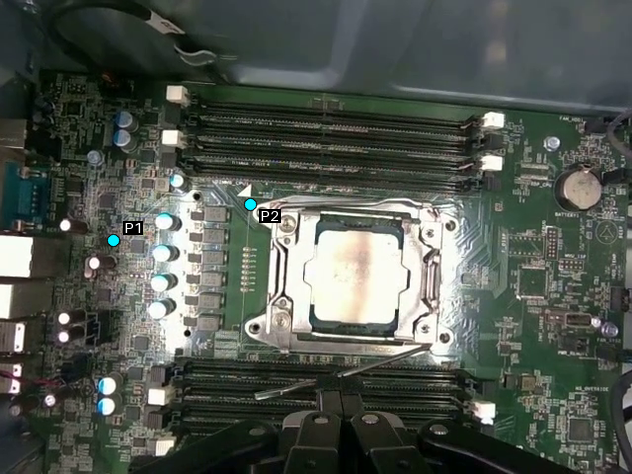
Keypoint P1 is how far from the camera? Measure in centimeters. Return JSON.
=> {"value_cm": 19.0}
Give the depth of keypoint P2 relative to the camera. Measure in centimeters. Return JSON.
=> {"value_cm": 19.4}
